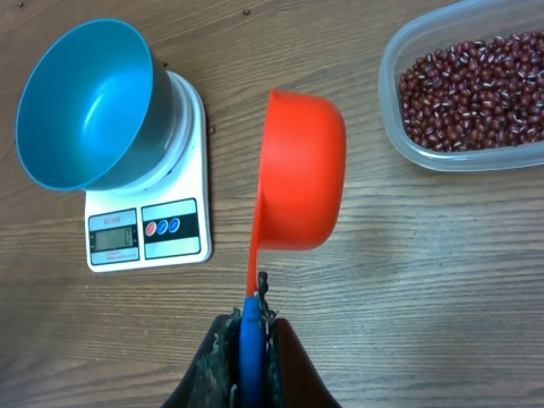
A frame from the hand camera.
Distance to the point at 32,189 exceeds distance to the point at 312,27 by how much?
10.1 cm
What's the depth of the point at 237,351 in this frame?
7.7 cm
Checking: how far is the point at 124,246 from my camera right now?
38.5 cm
